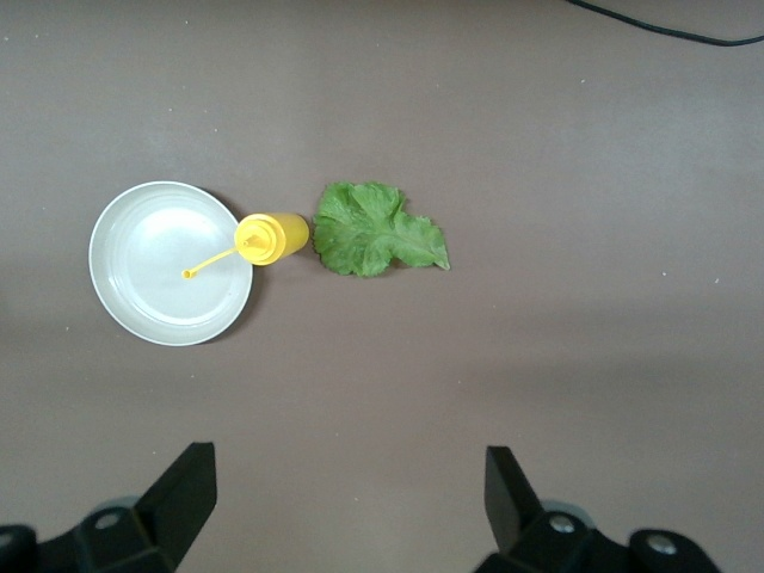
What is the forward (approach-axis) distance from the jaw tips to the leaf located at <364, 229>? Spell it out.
Forty centimetres
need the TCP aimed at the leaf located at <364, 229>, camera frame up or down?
Up
